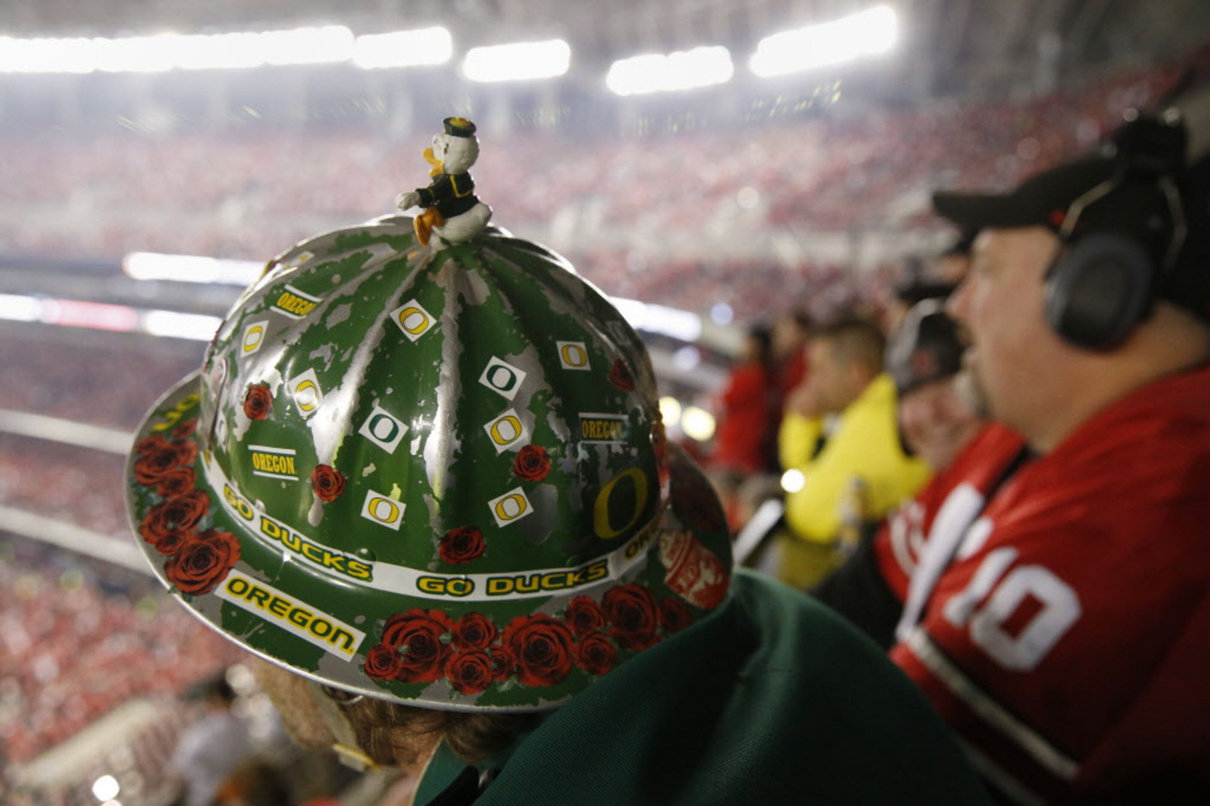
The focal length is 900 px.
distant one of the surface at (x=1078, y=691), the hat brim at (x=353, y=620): The surface at (x=1078, y=691)
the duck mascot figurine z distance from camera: 47.0 cm
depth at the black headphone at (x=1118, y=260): 66.7 cm
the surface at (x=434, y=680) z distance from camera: 44.1 cm
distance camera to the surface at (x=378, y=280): 46.9 cm
